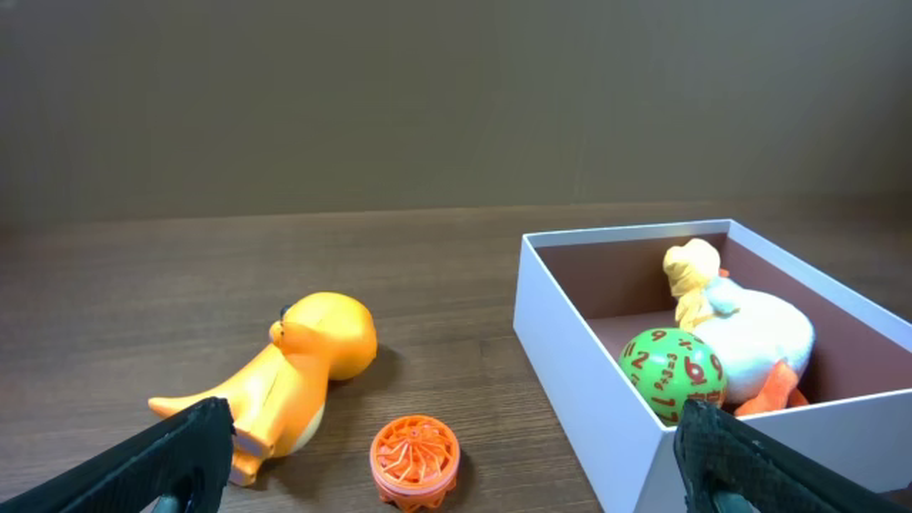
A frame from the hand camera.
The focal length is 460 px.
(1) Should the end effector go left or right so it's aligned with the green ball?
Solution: right
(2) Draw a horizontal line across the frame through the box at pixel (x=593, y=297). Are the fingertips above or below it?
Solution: below
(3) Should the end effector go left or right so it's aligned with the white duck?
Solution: right
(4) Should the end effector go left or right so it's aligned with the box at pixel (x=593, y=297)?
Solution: right
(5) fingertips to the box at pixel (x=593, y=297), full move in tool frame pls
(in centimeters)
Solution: right 11.9 cm, down 13.7 cm, forward 27.8 cm
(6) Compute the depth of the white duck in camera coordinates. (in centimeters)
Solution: 30.6 cm
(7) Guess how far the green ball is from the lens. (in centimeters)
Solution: 28.0 cm
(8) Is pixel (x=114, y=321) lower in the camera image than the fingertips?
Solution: no
